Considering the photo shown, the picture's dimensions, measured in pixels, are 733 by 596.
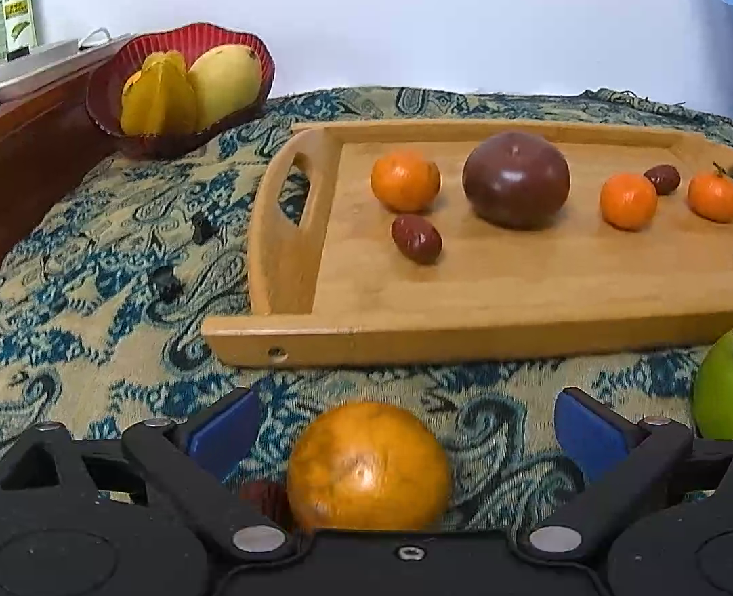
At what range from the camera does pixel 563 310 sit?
20.1cm

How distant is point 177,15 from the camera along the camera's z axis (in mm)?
636

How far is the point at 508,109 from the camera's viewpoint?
526mm

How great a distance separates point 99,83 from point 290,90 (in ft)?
0.989

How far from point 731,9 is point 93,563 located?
0.955 meters

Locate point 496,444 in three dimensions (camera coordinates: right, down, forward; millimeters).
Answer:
(51, 59, 191)

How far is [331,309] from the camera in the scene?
240mm

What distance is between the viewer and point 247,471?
0.186 metres

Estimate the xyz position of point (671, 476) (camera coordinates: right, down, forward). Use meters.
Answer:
(0.055, 0.034, 0.077)

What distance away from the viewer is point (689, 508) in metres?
0.059

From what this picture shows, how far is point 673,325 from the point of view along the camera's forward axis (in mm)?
199

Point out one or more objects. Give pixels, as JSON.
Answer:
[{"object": "dark red fruit", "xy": [264, 499]}]

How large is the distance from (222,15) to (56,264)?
0.498m

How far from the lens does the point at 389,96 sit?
1.677ft

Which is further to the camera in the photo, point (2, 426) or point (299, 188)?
point (299, 188)

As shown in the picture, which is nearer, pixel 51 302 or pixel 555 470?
pixel 555 470

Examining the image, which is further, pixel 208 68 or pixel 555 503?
pixel 208 68

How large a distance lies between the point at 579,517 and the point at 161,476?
2.63 inches
